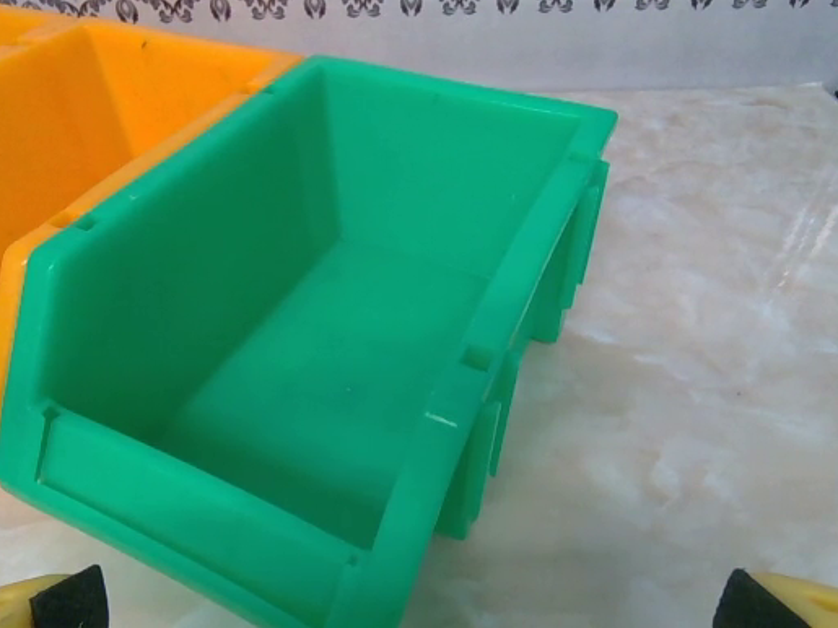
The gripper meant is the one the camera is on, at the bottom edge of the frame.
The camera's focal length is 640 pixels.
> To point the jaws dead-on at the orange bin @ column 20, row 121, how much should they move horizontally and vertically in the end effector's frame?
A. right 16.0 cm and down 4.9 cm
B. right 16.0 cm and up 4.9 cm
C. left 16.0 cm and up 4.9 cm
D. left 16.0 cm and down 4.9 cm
C. left 16.0 cm and up 4.9 cm
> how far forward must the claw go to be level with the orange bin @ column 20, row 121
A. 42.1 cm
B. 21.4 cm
B. 21.4 cm
